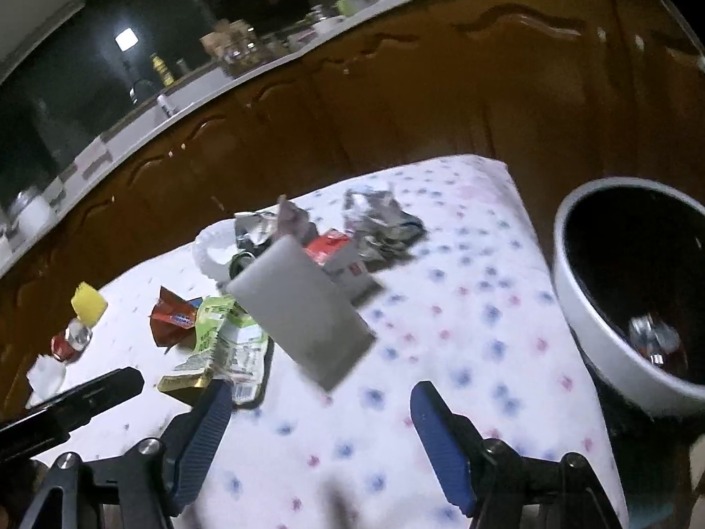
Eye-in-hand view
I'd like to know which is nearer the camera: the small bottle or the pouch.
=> pouch
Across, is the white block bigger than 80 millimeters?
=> No.
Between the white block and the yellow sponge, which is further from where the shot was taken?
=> yellow sponge
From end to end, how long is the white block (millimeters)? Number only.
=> 93
